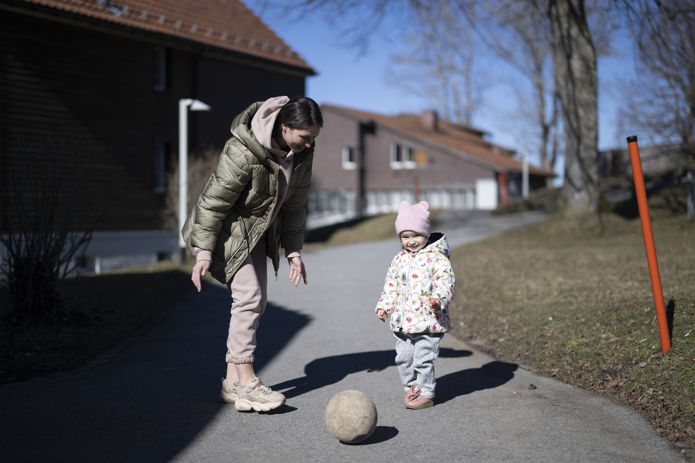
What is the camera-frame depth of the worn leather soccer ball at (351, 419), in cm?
342.0
